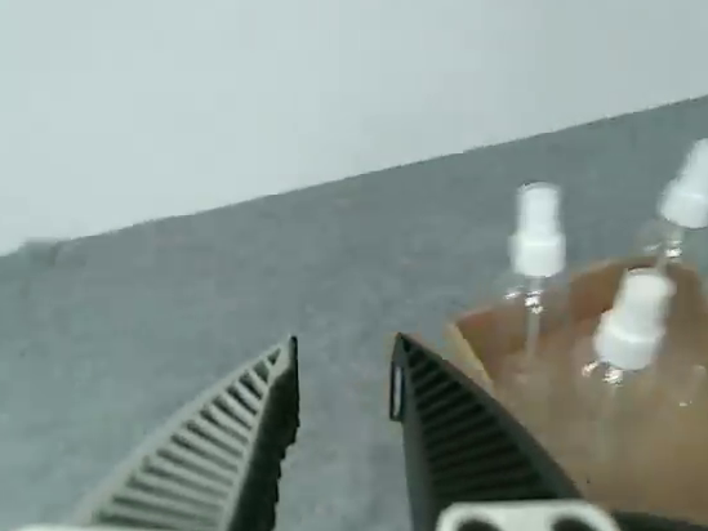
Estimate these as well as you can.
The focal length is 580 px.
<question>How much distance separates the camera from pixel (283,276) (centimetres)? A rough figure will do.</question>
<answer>42</answer>
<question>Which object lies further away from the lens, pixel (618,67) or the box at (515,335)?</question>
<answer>pixel (618,67)</answer>
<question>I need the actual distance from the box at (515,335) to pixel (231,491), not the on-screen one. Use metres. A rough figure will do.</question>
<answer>0.29</answer>
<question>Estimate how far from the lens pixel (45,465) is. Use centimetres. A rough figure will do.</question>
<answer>34</answer>
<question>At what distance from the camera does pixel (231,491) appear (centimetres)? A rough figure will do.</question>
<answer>8</answer>
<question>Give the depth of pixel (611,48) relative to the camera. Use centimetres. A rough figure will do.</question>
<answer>47</answer>
